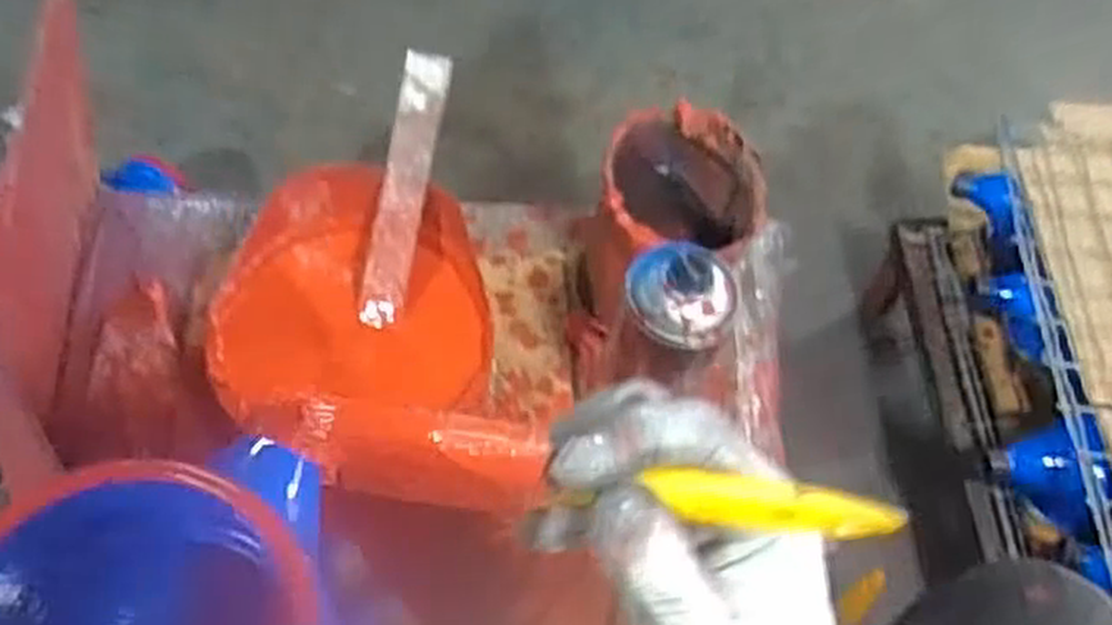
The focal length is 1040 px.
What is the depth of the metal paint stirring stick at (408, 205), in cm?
59.1
